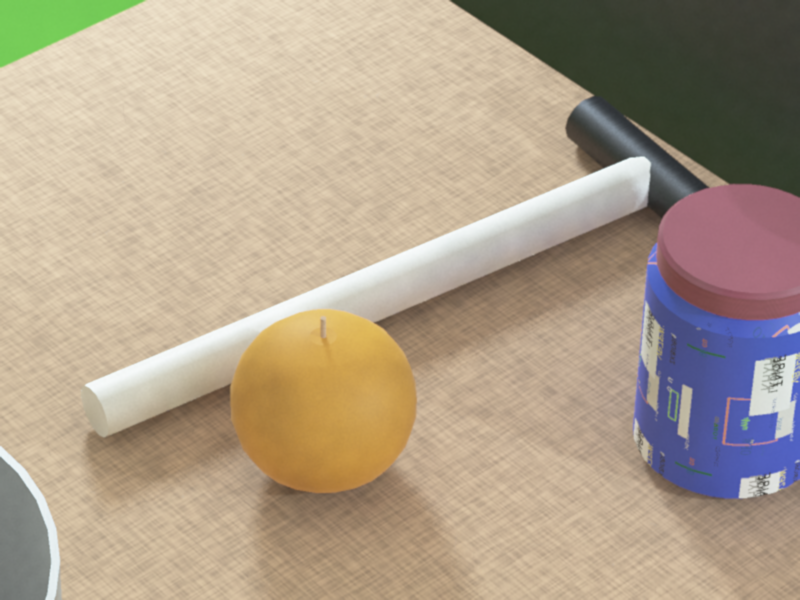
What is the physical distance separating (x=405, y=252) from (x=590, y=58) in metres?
0.266

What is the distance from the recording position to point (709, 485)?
127.2 cm

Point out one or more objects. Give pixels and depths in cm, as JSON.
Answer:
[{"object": "jar", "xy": [723, 344], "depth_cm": 121.9}]

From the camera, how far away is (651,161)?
142.4 cm

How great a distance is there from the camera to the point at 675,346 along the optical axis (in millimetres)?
1235

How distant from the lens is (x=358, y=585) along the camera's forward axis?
1.240m

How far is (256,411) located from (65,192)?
0.244 metres

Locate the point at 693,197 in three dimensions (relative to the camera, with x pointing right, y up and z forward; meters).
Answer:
(0.125, 0.044, 1.253)

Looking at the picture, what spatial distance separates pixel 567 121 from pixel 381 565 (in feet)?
1.007

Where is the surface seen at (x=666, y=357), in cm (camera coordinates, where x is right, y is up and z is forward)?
(11.3, -2.4, 124.4)

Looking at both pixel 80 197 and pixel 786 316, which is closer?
pixel 786 316

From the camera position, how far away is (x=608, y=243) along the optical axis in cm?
141.6

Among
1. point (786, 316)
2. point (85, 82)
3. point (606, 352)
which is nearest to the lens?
point (786, 316)

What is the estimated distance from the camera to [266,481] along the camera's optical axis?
1287 millimetres

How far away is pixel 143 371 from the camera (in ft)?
4.275

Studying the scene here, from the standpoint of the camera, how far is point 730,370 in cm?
122.7

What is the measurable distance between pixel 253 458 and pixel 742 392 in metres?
0.211

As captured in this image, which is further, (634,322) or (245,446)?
(634,322)
